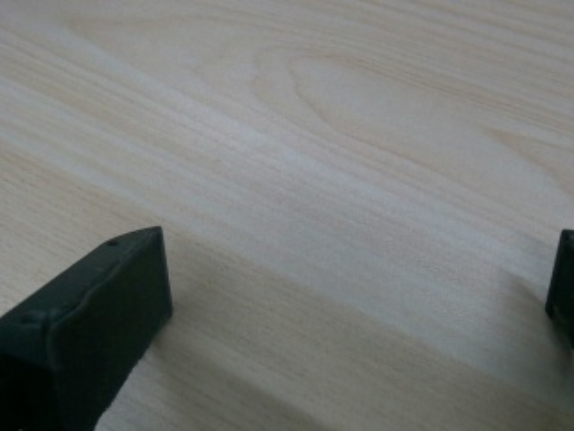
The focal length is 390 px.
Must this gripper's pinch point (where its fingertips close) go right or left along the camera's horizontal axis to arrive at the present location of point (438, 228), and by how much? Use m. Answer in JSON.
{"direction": "right", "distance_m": 0.023}

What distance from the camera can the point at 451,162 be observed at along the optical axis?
11.5cm

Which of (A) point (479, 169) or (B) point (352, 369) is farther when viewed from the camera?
(A) point (479, 169)

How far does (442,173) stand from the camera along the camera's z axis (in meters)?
0.11

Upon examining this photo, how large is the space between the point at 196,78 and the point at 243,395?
0.338 ft

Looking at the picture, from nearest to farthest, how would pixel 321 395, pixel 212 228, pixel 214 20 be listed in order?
pixel 321 395, pixel 212 228, pixel 214 20

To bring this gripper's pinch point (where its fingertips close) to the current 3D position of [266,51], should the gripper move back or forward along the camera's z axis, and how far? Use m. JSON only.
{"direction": "forward", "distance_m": 0.031}

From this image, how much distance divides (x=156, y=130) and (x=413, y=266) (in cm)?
9.0

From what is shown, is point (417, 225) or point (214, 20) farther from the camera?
point (214, 20)

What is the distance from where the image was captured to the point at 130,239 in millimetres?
78

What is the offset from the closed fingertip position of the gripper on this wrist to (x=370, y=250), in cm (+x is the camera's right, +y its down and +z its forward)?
(0.4, 0.1, -0.7)

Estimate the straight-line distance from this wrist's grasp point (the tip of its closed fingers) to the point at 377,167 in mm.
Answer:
25

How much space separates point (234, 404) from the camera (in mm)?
90

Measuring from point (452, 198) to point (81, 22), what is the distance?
0.15 meters

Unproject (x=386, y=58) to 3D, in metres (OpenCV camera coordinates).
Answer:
(0.036, -0.056, 0.136)

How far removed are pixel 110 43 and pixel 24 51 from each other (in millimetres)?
31

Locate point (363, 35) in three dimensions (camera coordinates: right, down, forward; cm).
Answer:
(2.9, -6.7, 14.3)

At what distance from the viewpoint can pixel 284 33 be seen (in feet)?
0.48

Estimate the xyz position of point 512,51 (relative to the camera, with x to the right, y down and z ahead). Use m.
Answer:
(0.082, -0.060, 0.134)

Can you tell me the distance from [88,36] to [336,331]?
0.14 metres

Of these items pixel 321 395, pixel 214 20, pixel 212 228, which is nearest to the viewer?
pixel 321 395

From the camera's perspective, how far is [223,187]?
117mm

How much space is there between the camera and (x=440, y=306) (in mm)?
96

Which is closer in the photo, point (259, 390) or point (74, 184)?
point (259, 390)

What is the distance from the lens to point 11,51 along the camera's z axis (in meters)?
0.15

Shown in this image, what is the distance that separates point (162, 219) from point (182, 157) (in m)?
0.02

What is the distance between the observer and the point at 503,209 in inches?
4.20
